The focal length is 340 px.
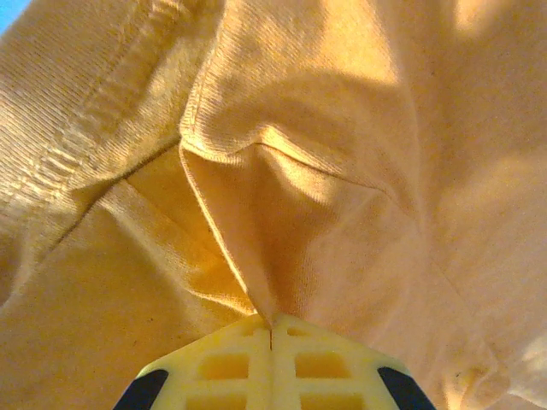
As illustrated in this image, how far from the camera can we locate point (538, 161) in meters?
0.125

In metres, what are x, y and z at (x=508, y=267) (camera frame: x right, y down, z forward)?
(0.106, 0.027, 0.146)

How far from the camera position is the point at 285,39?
3.18 inches

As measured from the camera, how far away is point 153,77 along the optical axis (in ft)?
0.266

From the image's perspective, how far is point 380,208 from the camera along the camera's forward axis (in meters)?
0.104

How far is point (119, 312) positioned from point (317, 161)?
74 mm

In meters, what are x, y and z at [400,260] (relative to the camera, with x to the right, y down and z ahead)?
(0.046, 0.019, 0.118)

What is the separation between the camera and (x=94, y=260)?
0.306 ft

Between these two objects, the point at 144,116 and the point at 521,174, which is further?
the point at 521,174

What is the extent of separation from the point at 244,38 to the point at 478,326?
165mm

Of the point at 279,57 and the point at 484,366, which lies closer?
the point at 279,57

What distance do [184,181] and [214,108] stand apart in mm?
23

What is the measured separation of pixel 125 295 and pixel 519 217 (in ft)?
0.492

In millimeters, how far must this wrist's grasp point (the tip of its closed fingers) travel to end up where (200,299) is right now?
28

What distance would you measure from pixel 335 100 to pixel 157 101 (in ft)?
0.151

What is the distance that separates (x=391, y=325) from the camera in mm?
132

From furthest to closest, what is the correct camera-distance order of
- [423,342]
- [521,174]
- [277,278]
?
[423,342] → [521,174] → [277,278]

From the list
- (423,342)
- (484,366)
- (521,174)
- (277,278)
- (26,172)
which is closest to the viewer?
(26,172)

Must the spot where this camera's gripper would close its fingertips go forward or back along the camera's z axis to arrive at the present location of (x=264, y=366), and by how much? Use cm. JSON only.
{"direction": "back", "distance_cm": 2.9}

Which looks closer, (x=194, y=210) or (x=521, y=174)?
(x=194, y=210)

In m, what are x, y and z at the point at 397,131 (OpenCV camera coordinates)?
(0.038, -0.022, 0.099)

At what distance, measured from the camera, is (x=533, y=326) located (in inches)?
6.89

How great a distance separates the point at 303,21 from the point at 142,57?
0.040 m

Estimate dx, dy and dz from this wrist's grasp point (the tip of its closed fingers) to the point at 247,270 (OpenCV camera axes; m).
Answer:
(-0.007, -0.017, 0.002)

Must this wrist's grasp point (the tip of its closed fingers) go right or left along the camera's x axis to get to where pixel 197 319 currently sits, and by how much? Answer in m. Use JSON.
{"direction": "left", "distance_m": 0.024}

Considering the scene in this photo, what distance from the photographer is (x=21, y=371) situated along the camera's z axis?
0.097 metres

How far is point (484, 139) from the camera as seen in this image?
11.8 cm
